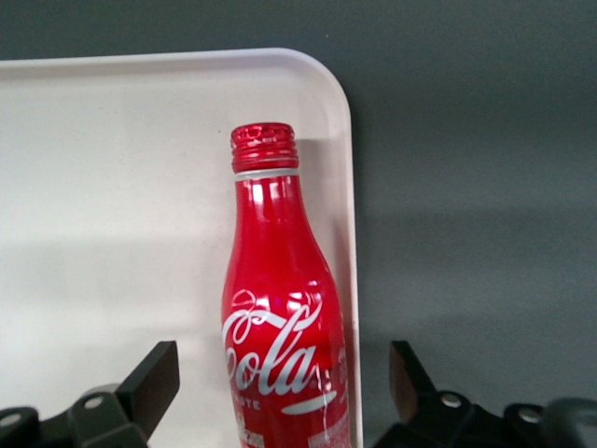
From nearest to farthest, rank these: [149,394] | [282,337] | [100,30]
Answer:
[149,394] < [282,337] < [100,30]

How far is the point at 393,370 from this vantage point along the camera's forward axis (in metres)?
0.13

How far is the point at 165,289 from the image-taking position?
0.595 ft

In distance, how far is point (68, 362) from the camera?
7.19 inches

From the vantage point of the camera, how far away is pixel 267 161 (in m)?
0.14

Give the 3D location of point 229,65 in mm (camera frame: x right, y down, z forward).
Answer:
(-36, -78, 176)

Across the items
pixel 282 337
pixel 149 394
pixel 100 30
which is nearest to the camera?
pixel 149 394

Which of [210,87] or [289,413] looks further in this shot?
[210,87]

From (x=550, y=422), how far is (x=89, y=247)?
0.644 feet

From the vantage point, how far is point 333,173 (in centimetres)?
18.0

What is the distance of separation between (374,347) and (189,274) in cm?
10.2

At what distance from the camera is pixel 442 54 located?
7.06 inches

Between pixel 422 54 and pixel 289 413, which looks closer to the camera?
pixel 289 413

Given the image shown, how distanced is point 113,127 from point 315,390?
0.516 feet

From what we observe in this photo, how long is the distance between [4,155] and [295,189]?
15.1 cm

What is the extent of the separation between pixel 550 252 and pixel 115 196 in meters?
0.23

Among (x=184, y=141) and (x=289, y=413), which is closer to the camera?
(x=289, y=413)

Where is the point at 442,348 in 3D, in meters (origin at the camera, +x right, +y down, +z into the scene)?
(0.072, 0.064, 0.185)

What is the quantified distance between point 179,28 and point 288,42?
5.5 centimetres

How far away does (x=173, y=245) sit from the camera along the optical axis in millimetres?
181

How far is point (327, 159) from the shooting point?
18.0 centimetres

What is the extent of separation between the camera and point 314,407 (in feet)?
0.47

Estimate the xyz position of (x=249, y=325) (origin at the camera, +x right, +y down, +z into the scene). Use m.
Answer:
(-0.021, 0.040, 0.141)
